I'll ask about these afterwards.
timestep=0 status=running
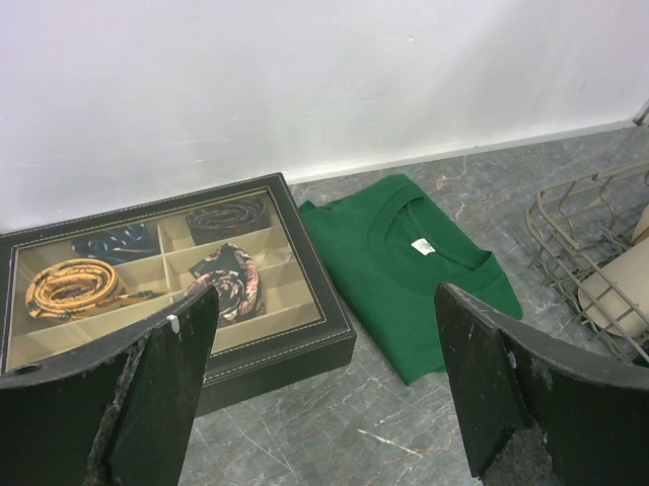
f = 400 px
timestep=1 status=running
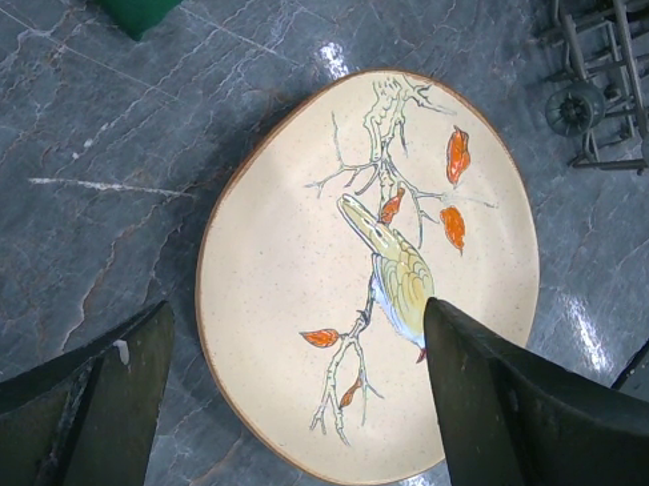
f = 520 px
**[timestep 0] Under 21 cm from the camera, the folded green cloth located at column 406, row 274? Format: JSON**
{"estimate": false}

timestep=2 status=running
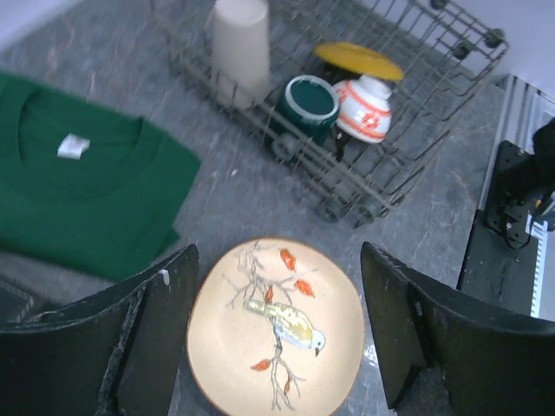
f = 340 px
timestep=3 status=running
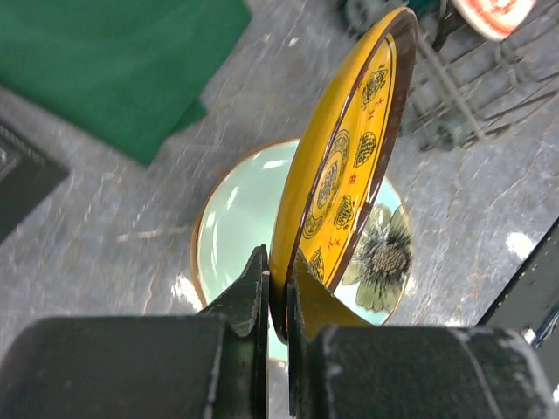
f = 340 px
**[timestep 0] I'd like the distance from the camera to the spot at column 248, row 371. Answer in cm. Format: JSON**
{"estimate_cm": 37.0}

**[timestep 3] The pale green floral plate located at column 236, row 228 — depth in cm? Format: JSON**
{"estimate_cm": 30.4}

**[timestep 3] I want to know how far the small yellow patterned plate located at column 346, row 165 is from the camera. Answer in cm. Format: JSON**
{"estimate_cm": 19.5}

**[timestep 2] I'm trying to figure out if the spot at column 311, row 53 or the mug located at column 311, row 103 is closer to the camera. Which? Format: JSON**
{"estimate": "mug located at column 311, row 103"}

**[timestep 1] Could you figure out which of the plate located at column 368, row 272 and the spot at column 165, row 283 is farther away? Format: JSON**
{"estimate": "plate located at column 368, row 272"}

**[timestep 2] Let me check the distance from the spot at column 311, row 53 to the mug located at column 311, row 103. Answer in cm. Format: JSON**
{"estimate_cm": 22.1}

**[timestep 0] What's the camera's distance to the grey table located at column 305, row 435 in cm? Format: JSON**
{"estimate_cm": 40.1}

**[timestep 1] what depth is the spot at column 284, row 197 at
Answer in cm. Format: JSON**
{"estimate_cm": 24.0}

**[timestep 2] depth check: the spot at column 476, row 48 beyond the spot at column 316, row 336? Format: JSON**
{"estimate": true}

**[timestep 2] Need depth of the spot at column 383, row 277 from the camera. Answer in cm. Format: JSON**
{"estimate_cm": 11.4}

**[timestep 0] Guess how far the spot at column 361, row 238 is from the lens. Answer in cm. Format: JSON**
{"estimate_cm": 53.1}

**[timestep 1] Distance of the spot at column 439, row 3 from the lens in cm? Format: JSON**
{"estimate_cm": 29.8}

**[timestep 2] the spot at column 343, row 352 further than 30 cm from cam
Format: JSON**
{"estimate": true}

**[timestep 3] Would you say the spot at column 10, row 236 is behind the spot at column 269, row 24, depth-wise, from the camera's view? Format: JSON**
{"estimate": false}

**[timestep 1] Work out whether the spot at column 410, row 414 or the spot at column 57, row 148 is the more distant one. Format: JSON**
{"estimate": "spot at column 410, row 414"}

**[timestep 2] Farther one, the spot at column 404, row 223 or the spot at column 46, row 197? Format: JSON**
{"estimate": "spot at column 404, row 223"}

